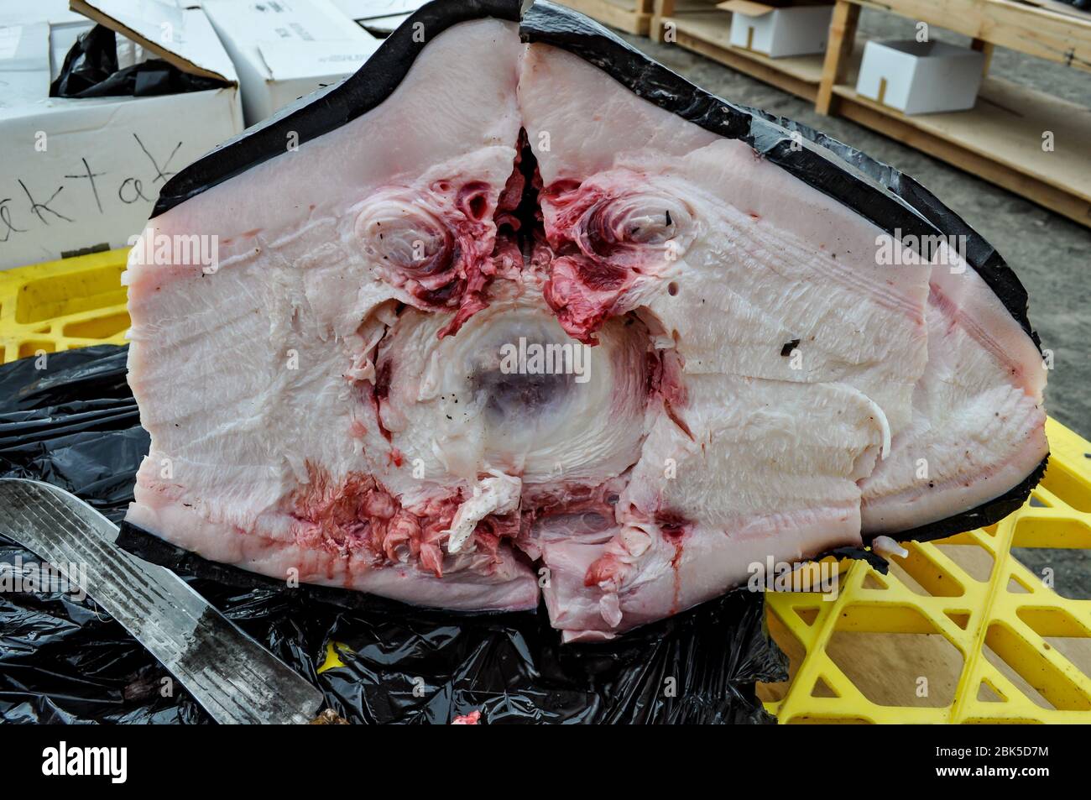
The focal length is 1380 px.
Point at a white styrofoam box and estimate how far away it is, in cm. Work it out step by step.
Position in the image: (921, 75)
Opposite edges: (860, 72), (981, 79)
Span in pixels = sqrt((981 - 860)^2 + (79 - 72)^2) = 121 px
Actual span: about 38.0 cm
Distance from the camera = focal length * actual span / span in pixels = 1380 * 38.0 / 121 = 433.4 cm
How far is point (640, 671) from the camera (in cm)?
197.2
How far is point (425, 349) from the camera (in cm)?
186.9
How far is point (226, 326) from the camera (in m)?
1.850
